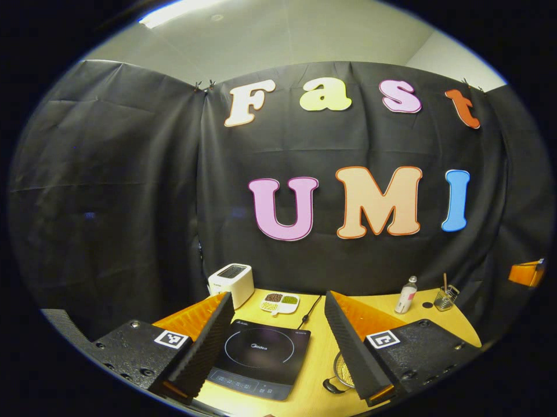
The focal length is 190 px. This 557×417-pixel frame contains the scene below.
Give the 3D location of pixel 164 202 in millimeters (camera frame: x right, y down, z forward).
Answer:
(-551, -33, 777)

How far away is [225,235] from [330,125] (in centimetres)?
75.7

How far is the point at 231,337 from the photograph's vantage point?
1.383 ft

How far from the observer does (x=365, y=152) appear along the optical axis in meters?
0.632

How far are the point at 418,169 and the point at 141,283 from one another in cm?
129.5

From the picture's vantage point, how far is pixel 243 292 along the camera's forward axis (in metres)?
0.708

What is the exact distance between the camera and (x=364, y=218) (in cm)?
65.1

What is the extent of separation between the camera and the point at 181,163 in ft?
2.852

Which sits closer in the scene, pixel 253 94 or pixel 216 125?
pixel 253 94

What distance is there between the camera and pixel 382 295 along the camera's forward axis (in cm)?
64.1

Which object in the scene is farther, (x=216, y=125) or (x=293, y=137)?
(x=216, y=125)

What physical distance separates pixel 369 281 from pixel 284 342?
463 millimetres

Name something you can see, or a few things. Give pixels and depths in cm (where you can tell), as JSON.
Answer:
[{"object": "cable", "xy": [304, 318]}, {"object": "black induction cooktop", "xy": [260, 358]}, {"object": "steel pot", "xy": [341, 370]}, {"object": "small sectioned dish", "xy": [280, 302], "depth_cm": 69.0}, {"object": "wooden table", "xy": [317, 347], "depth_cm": 40.7}, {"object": "white toaster", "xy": [231, 280], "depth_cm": 65.9}]

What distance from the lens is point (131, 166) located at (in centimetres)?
60.7

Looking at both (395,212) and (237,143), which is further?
(237,143)

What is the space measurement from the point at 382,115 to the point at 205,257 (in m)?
1.181

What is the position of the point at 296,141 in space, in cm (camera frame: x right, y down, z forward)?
(7.7, -32.4, 73.4)

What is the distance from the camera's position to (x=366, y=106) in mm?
610
